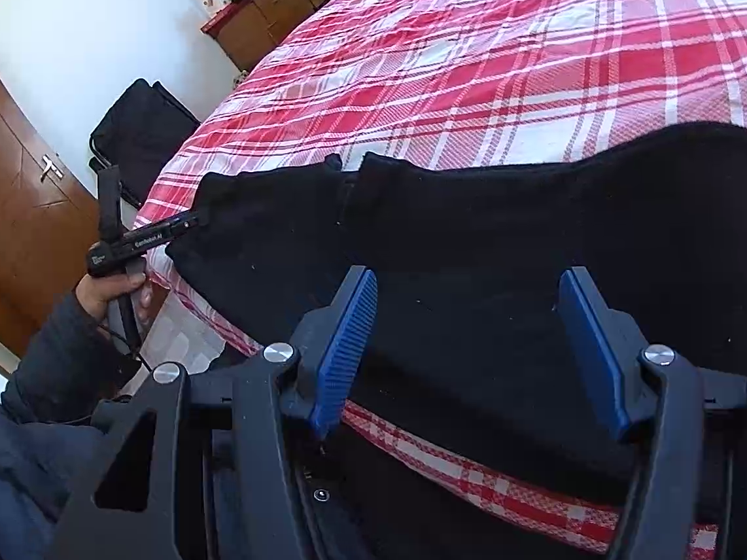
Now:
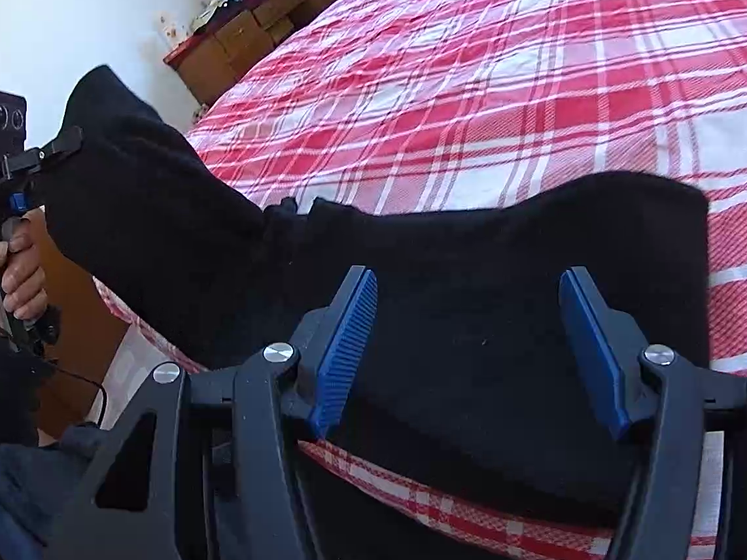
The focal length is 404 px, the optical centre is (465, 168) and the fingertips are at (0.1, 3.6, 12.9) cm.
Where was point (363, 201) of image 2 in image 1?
[416, 155]
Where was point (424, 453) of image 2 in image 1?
[476, 429]
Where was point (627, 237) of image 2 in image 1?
[715, 193]
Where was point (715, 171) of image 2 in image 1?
out of view
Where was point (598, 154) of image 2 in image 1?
[668, 109]
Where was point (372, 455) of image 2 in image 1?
[418, 430]
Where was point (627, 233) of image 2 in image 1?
[714, 189]
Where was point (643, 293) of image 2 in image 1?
[732, 255]
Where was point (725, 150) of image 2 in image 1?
out of view
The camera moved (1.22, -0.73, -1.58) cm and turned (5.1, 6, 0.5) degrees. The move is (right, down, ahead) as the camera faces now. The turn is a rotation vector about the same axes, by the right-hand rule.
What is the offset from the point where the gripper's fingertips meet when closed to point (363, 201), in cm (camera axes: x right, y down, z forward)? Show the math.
In image 1: (416, 155)
Lens distortion: small
With the camera's turn undone = (416, 155) rotated by (-5.1, -6, -0.5) degrees = (372, 192)
Shift in x = 372 - 363 = 9 px, too small to triangulate
Estimated depth ≈ 32.2 cm
Right of the camera ≈ -8.4 cm
Down from the camera ≈ 2.7 cm
From the fingertips = (right, down, depth) - fingertips = (-8.4, 2.7, 32.2) - (0.1, 3.6, 12.9) = (-8.5, -0.9, 19.3) cm
Would closing now pinch that exact spot? no
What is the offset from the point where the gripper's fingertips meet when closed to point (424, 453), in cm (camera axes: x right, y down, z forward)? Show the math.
In image 1: (476, 429)
Lens distortion: too large to triangulate
Estimated depth ≈ 13.4 cm
Right of the camera ≈ -1.7 cm
Down from the camera ≈ 11.6 cm
From the fingertips = (right, down, depth) - fingertips = (-1.7, 11.6, 13.4) - (0.1, 3.6, 12.9) = (-1.8, 8.0, 0.5) cm
Would closing now pinch that exact spot? no
